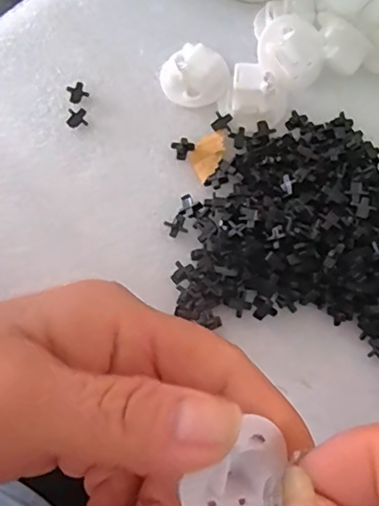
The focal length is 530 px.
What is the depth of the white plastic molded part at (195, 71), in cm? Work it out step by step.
Edges: (158, 77), (231, 77)
Physical size: about 3.4 cm
Apparent size = 231 - 158 = 73 px
Distance from the camera = focal length * physical size / apparent size = 530 * 3.4 / 73 = 24.7 cm
